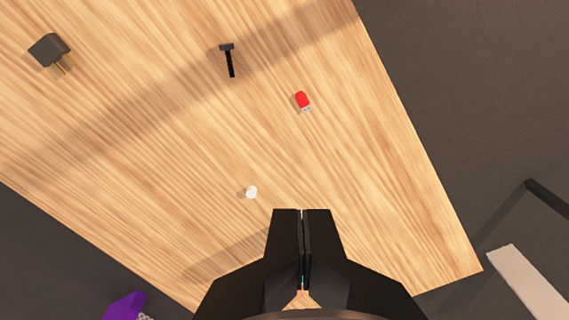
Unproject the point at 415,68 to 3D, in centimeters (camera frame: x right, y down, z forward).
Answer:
(47.6, -33.1, 98.9)

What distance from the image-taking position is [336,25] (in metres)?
0.349

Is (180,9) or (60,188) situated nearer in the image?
(180,9)

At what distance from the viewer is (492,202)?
1297 millimetres

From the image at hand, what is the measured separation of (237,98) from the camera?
0.397 meters

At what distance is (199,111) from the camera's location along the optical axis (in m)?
0.407

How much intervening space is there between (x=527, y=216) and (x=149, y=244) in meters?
1.674

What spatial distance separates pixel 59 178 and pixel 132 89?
226 millimetres

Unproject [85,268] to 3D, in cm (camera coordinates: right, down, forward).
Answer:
(-111.5, 61.1, 152.8)

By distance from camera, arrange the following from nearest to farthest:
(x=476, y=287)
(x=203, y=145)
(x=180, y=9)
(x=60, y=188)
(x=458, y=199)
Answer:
(x=180, y=9)
(x=203, y=145)
(x=60, y=188)
(x=458, y=199)
(x=476, y=287)

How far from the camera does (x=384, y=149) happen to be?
1.442 feet

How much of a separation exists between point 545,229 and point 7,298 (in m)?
3.070

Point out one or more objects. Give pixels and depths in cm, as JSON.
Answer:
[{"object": "cap", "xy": [251, 192], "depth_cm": 46.3}, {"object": "plug", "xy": [303, 101], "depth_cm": 39.1}, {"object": "bolt", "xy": [228, 57], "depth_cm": 35.7}]

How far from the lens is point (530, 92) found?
1032mm

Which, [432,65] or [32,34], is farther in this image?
[432,65]

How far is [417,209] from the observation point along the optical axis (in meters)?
0.502

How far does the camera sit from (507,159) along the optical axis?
1.180m

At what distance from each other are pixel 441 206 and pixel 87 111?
609 millimetres
